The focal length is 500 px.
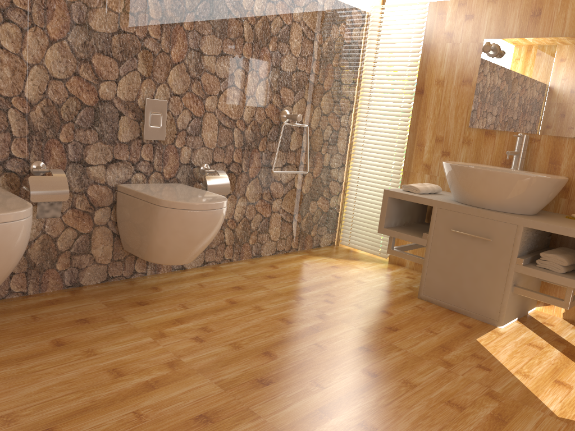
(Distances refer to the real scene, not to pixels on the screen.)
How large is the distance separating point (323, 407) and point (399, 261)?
1.98 m

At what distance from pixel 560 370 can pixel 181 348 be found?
5.22ft

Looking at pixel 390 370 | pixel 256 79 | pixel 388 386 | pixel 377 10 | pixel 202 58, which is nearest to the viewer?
pixel 388 386

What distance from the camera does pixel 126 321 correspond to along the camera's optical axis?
2.11 m

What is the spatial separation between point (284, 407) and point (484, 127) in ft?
7.10

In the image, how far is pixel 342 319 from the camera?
7.88 ft

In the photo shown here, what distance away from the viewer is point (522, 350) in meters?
2.28

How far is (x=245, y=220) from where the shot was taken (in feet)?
10.1

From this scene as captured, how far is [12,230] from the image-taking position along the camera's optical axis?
1.66 metres

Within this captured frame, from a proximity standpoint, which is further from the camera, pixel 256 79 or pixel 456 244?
pixel 256 79

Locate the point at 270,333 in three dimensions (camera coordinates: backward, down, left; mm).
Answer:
(-2155, 509, 72)

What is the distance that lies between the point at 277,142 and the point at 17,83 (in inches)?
59.8

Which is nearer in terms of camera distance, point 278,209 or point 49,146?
point 49,146

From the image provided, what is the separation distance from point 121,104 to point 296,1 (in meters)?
1.30

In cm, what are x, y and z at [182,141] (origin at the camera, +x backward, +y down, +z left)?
(-263, -39, 55)

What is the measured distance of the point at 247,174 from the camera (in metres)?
3.01

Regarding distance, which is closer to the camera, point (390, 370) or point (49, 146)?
point (390, 370)

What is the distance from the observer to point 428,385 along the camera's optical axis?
1862 millimetres

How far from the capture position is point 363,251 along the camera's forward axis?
3.75m

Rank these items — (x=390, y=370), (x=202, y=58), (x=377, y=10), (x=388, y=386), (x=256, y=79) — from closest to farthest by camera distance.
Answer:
(x=388, y=386)
(x=390, y=370)
(x=202, y=58)
(x=256, y=79)
(x=377, y=10)

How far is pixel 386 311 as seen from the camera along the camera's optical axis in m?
2.56

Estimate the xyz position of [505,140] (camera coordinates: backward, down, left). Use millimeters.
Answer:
(-2926, -444, -1282)

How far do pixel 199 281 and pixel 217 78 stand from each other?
43.6 inches
